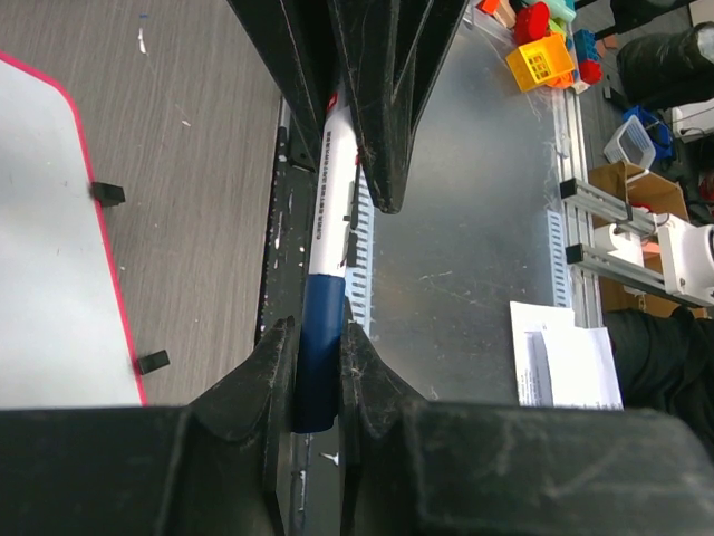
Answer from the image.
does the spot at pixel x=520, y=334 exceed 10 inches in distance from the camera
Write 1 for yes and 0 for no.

1

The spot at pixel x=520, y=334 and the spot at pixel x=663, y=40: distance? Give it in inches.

approximately 127 inches

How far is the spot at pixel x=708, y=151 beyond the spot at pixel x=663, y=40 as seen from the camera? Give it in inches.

approximately 22 inches

